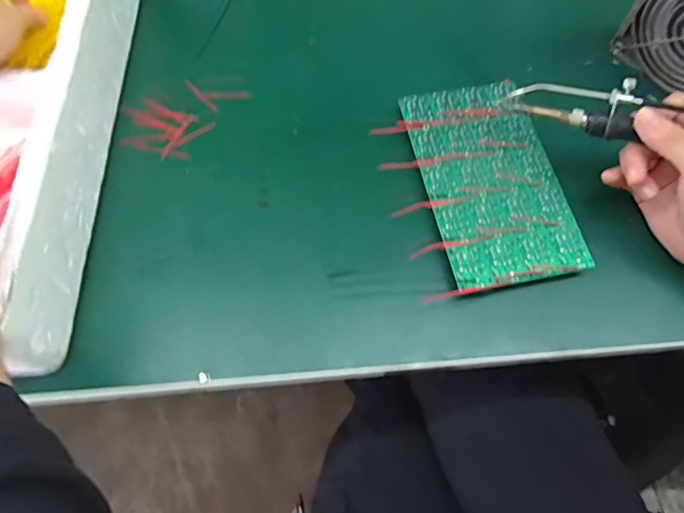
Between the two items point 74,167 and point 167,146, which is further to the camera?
point 167,146

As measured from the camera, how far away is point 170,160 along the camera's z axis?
0.409 meters

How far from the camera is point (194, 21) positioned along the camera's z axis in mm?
473

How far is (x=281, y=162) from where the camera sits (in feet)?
1.323

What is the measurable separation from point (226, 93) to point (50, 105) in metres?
0.143

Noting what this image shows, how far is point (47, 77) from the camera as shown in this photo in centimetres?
35.4

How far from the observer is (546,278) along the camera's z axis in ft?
1.181

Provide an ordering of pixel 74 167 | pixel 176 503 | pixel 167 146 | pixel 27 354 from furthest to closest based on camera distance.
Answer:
pixel 176 503
pixel 167 146
pixel 74 167
pixel 27 354

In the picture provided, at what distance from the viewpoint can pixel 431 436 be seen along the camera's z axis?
472mm

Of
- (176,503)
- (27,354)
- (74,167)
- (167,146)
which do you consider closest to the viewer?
(27,354)

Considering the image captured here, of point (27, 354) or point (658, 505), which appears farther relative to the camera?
point (658, 505)

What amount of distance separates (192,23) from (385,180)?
0.252 m

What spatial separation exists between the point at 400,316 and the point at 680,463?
971 millimetres

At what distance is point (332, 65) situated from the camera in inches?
17.80

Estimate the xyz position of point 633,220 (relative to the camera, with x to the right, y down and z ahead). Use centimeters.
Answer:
(22.5, -2.9, 38.7)

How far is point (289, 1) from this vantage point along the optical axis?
48.1 centimetres

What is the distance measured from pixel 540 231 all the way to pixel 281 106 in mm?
233

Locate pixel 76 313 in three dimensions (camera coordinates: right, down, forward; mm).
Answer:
(-183, 39, 360)

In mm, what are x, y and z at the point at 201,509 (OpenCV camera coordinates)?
(-267, 480, 1003)

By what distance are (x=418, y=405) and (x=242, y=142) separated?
28.7cm

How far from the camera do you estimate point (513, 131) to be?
409mm

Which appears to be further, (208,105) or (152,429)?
(152,429)

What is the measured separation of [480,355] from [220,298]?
0.623ft
